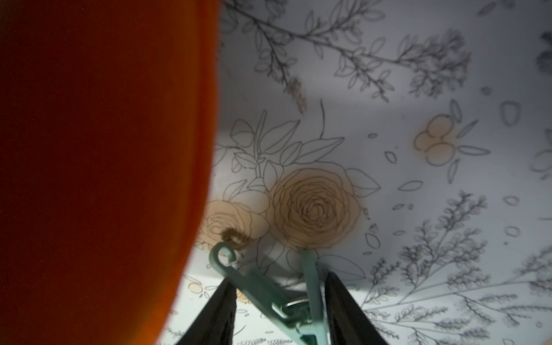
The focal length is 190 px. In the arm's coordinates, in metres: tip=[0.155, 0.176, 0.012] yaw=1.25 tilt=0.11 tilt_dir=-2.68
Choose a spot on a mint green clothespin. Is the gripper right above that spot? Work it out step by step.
Mint green clothespin: pixel (268, 293)
Where the gripper would land: (280, 277)
Offset right in the picture ~ -0.006 m
Offset up in the picture ~ -0.008 m
Picture right, in the arm's axes = (cos(yaw), sin(yaw)) = (cos(1.25), sin(1.25)) = (0.315, 0.949)
Picture up, in the arm's axes = (-sin(yaw), cos(yaw)) = (-0.949, 0.315)
Move = offset right * picture right + offset up * picture up = -0.006 * (0.315, 0.949) + (-0.008) * (-0.949, 0.315) = (0.006, -0.008) m
Target = tip + move = (0.155, 0.176) + (0.006, -0.008) = (0.161, 0.168) m
Distance to move = sqrt(0.006**2 + (-0.008)**2) = 0.010 m
Lined up (within 0.02 m)? 0.010 < 0.02, so yes
